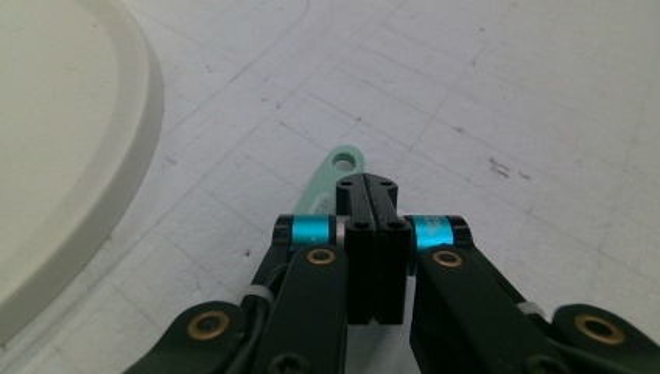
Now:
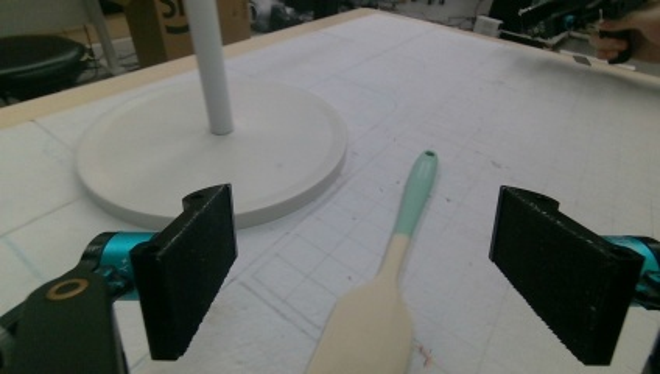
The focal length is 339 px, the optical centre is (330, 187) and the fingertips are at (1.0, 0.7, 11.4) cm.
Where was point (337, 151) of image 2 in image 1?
[103, 169]
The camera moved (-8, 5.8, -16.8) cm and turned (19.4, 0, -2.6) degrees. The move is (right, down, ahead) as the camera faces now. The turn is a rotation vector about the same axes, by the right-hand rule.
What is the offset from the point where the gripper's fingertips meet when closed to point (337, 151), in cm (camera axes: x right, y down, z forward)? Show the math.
Same point in image 1: (103, 169)
Lens distortion: small
With the camera's turn undone = (103, 169) rotated by (-19.4, 0, 2.6) degrees = (93, 276)
Shift in x = 93 - 337 = -244 px
Pixels from centre = 93 - 330 = -237 px
Depth = (focal length · move right - pixels from centre · move ahead) / shift = (339 · (-8) - (-237) · (-16.8)) / (-244) = (-2712 - 3981.6) / (-244) = -6693.6 / (-244) = 27.4 cm
Right of the camera = (x - centre x) · depth / focal length = (337 - 330) · 27.4 / 339 = 0.6 cm
Down from the camera = (y - centre y) · depth / focal length = (151 - 187) · 27.4 / 339 = -2.9 cm
From the fingertips = (right, down, depth) - fingertips = (0.6, -2.9, 27.4) - (1.0, 0.7, 11.4) = (-0.4, -3.6, 16.0) cm
If I closed now, would that point be between the fingertips? no
